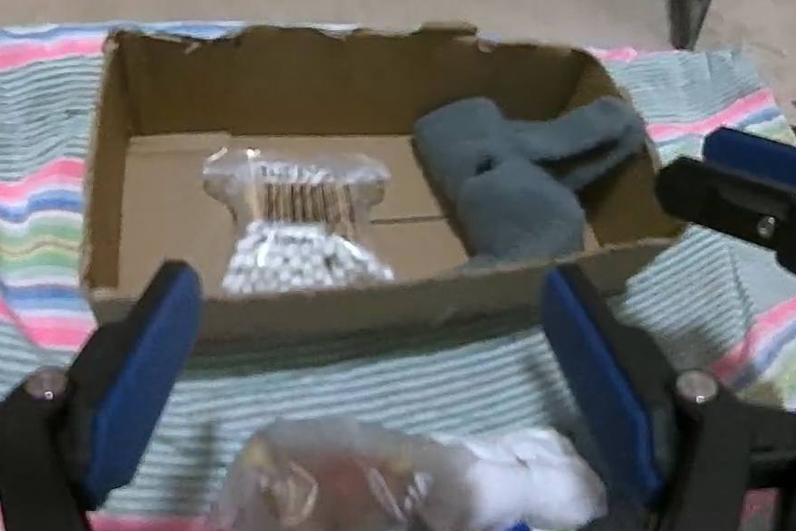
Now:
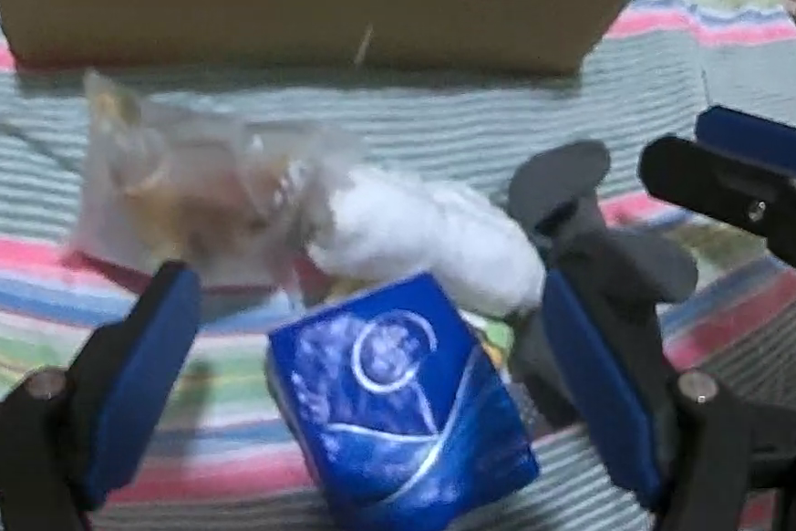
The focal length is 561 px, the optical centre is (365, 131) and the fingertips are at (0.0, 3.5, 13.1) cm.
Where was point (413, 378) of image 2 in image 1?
out of view
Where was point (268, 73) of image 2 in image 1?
[356, 342]
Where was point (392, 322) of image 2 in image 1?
out of view
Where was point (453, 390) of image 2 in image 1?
out of view
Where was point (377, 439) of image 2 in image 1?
out of view
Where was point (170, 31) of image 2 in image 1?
[270, 329]
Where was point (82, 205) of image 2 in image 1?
[222, 505]
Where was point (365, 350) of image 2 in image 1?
out of view
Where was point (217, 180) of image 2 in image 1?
[354, 496]
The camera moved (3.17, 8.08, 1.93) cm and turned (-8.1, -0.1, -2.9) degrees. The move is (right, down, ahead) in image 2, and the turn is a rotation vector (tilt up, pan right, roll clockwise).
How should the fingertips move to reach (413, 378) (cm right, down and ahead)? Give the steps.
Match in image 1: out of view, so can't triangulate
Estimated depth ≈ 14.0 cm
Right of the camera ≈ 1.3 cm
Down from the camera ≈ 6.7 cm
From the fingertips = (right, down, depth) − fingertips = (1.3, 6.7, 14.0) − (0.0, 3.5, 13.1) = (1.3, 3.2, 0.9) cm
If I closed now, would that point be between the fingertips? no
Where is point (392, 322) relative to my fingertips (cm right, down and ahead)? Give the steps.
Match in image 1: out of view, so can't triangulate
Estimated depth ≈ 15.0 cm
Right of the camera ≈ 0.7 cm
Down from the camera ≈ 5.3 cm
From the fingertips = (right, down, depth) − fingertips = (0.7, 5.3, 15.0) − (0.0, 3.5, 13.1) = (0.7, 1.8, 1.9) cm
If I closed now, would that point be between the fingertips? no
